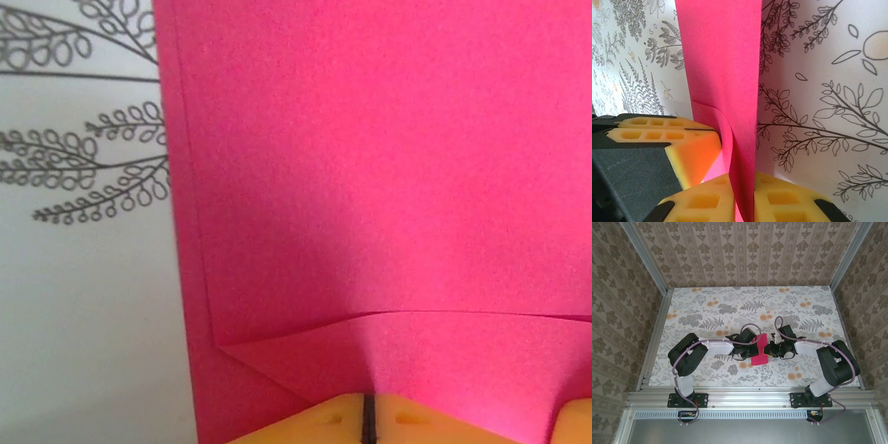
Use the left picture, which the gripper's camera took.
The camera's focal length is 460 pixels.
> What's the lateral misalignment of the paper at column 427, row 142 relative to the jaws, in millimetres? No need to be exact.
right by 10 mm
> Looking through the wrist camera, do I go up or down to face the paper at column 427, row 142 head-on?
up
